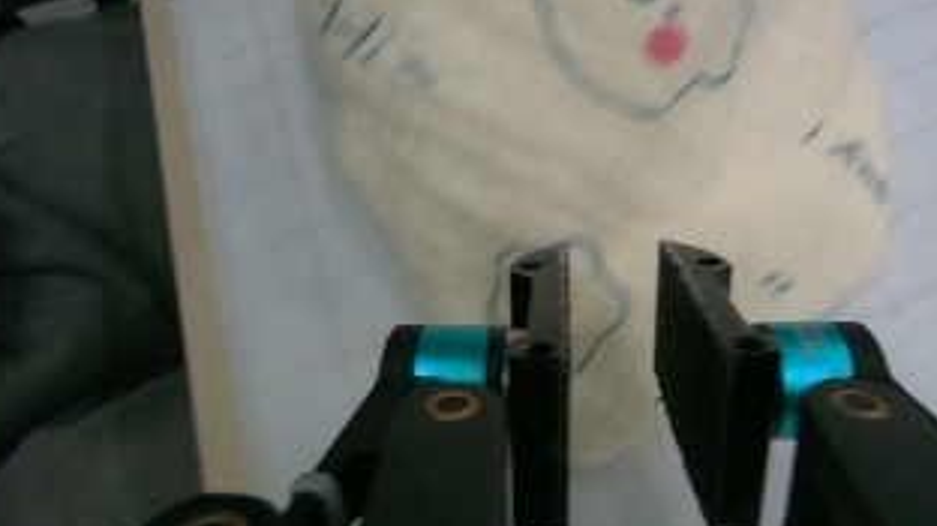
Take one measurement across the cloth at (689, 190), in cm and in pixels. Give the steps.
True size ≈ 12.9 cm
Opposite edges: (358, 190), (887, 190)
Size in pixels = 887 - 358 = 529 px
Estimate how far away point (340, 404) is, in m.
0.14
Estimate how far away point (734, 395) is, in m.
0.07
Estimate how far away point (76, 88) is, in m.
0.32
